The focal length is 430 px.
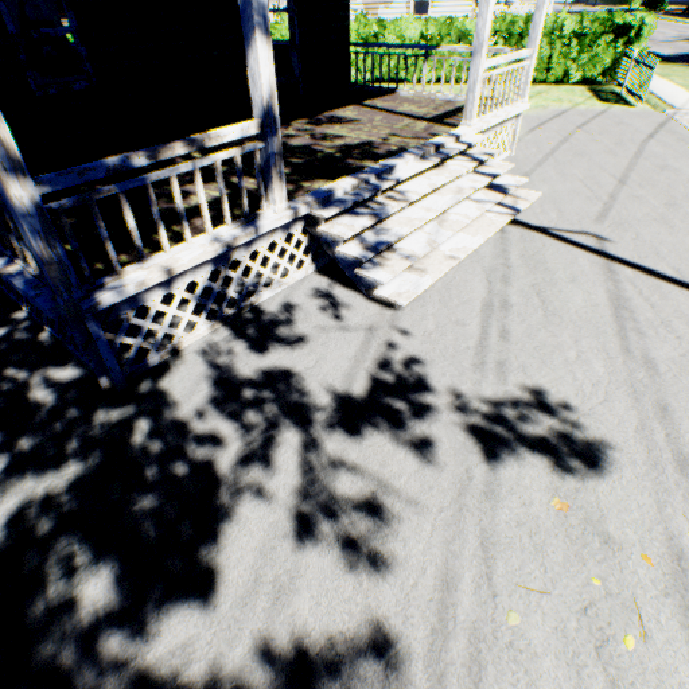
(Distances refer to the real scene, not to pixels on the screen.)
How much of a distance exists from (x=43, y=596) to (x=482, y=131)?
9684 millimetres

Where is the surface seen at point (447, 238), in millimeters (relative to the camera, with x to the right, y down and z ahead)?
(1536, -1584, 6486)

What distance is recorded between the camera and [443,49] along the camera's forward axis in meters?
10.0

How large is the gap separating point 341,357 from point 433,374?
100cm

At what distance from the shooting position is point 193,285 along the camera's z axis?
5917 mm

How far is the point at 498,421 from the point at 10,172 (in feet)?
14.2

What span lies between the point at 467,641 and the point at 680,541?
1738mm

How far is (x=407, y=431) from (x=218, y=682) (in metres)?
2.25

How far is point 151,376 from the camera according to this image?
4511mm

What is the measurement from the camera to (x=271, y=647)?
262 centimetres

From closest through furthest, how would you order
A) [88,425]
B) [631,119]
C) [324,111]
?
[88,425] < [324,111] < [631,119]

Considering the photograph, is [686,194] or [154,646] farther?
[686,194]

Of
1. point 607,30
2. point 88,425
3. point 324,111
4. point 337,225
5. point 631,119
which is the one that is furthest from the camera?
point 607,30

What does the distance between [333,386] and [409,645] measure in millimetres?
2271

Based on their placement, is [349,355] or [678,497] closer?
[678,497]

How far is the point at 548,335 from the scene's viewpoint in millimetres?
4951

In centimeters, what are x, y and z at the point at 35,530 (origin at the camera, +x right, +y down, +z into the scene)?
(-234, 141, 320)

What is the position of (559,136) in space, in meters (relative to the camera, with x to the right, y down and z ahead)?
(5.62, -5.46, 11.44)

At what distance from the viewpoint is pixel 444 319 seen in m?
5.22

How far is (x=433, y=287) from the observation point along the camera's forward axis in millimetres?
5786

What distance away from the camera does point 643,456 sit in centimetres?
368

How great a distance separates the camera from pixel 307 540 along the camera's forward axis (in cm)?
314

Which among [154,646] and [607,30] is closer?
[154,646]
